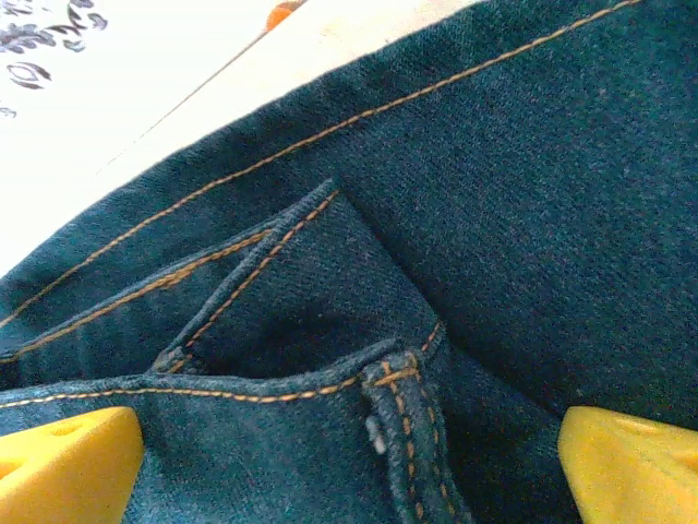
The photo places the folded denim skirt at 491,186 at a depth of 10.9 centimeters.
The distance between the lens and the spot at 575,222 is 10.3 centimeters.
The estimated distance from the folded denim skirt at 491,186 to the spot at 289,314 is 6.0 centimeters.
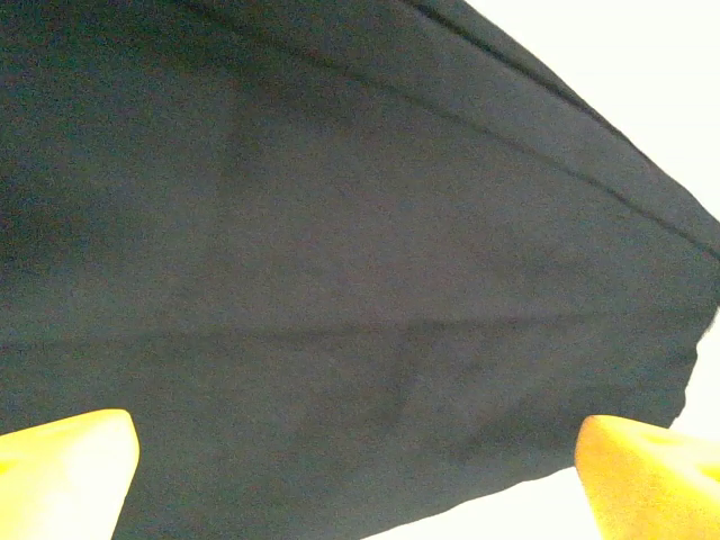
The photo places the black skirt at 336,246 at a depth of 17.9 centimeters.
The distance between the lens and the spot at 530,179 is 22.6 centimeters.
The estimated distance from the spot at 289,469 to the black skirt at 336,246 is 9.8 centimeters.
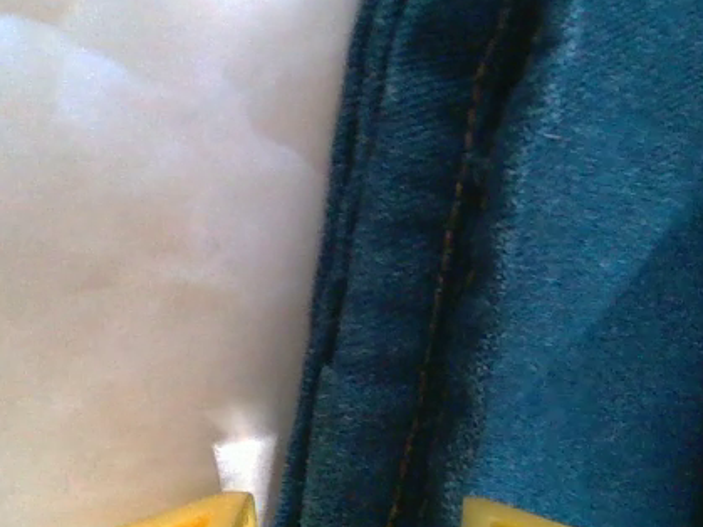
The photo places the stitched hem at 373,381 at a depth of 8.3 centimeters.
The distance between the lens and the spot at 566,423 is 11.3 centimeters.
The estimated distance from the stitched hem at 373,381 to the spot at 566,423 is 4.8 centimeters.
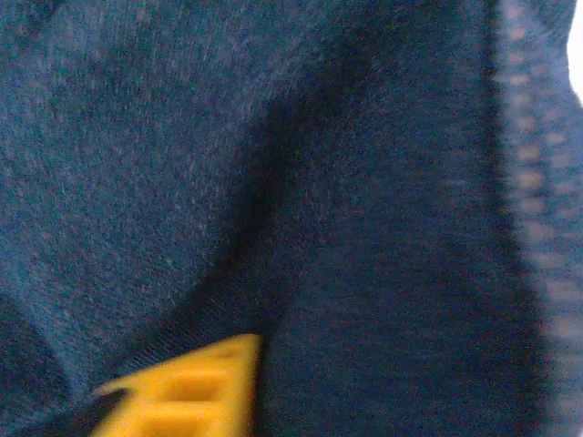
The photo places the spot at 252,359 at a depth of 7.8 centimeters.
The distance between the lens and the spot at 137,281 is 11.7 centimeters.
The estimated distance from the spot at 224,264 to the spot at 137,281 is 3.2 centimeters.
